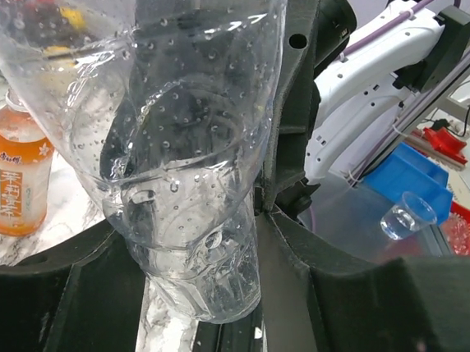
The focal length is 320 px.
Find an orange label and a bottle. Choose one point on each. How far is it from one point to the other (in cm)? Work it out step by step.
Orange label: pixel (11, 184), depth ≈ 34.1 cm
Bottle: pixel (20, 150), depth ≈ 31.4 cm
Offset across the image ≈ 4.4 cm
Depth offset = 34.1 - 31.4 = 2.7 cm
Straight-line distance = sqrt(offset across the image^2 + depth offset^2) = sqrt(4.4^2 + 2.7^2) = 5.2 cm
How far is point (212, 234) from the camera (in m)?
0.10
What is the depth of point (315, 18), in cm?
15.0
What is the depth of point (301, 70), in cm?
15.9
